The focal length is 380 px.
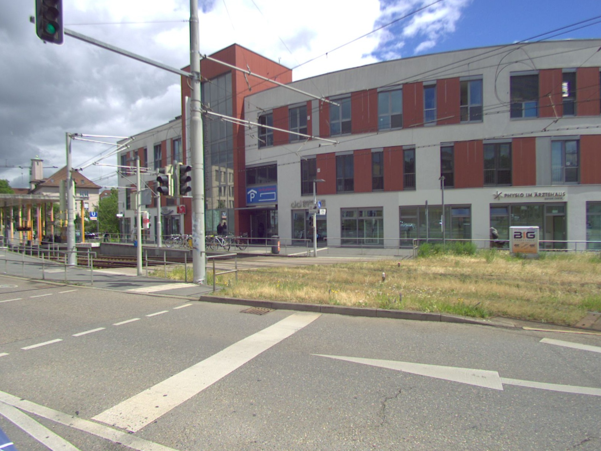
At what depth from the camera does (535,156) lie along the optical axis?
24.0 m

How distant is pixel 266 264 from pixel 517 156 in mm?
17394

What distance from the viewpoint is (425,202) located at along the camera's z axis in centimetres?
2512

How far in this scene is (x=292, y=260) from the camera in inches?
755

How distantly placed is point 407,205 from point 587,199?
10.2 meters

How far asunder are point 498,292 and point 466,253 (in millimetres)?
10884

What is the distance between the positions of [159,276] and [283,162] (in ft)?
60.8

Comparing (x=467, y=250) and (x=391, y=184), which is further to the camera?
(x=391, y=184)

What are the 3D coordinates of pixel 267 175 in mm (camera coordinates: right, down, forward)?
(-2675, -3961, 30388)

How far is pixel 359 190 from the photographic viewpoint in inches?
1042

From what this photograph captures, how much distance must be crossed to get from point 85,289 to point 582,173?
27.1m

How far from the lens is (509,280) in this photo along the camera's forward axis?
10.5 metres

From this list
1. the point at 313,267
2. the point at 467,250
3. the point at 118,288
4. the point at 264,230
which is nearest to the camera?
the point at 118,288

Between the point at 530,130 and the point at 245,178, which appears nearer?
the point at 530,130

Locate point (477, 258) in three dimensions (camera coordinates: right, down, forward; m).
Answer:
(7.85, 1.44, 17.44)

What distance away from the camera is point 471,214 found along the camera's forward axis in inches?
970

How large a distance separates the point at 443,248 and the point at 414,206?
6.70m

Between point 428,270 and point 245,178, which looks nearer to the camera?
point 428,270

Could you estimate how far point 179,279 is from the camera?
11484mm

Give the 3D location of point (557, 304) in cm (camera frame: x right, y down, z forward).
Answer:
(490, 146, 759)

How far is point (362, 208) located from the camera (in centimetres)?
2661

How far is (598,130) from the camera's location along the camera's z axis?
23.8m

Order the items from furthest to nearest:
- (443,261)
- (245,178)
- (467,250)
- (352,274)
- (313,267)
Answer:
(245,178) > (467,250) > (443,261) > (313,267) > (352,274)
